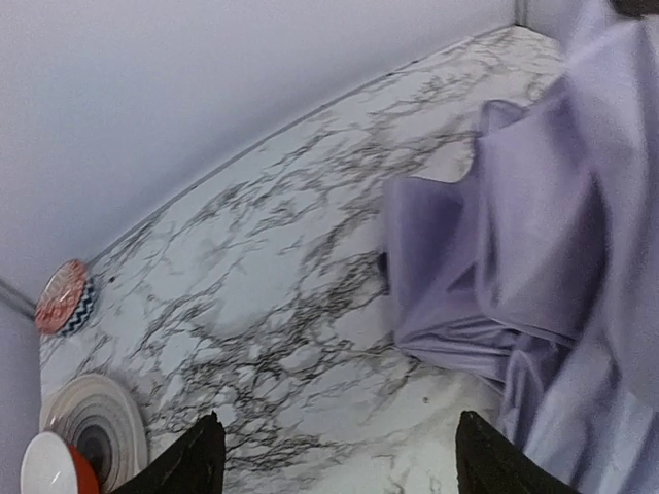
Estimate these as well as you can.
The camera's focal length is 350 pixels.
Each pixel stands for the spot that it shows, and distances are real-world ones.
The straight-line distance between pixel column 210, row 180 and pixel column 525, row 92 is 0.503 metres.
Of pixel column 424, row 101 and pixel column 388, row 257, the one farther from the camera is pixel column 424, row 101.
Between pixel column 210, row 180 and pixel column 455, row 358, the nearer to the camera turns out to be pixel column 455, row 358.
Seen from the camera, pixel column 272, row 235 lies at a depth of 0.396 metres.
